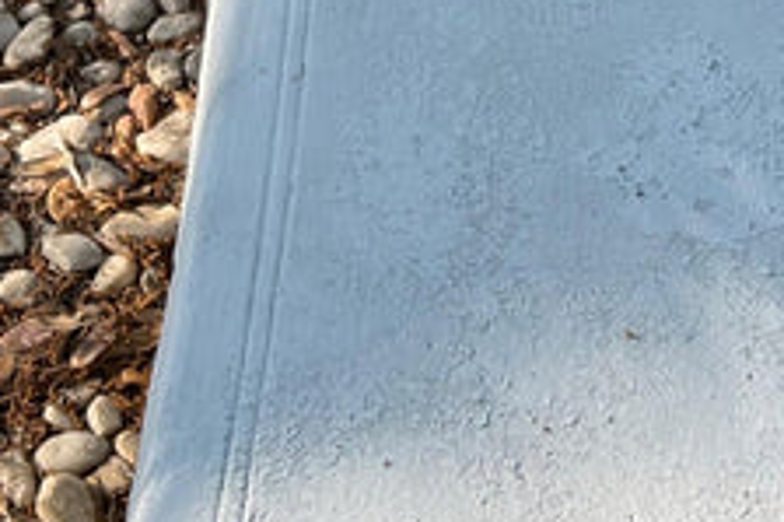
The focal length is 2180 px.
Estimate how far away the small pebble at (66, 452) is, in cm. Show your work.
Edges: (36, 450), (108, 452)
Actual size ≈ 7.8 cm
Apparent size = √((108 - 36)² + (452 - 450)²) = 72 px
Depth = focal length · actual size / apparent size = 2180 · 7.8 / 72 = 236.2 cm
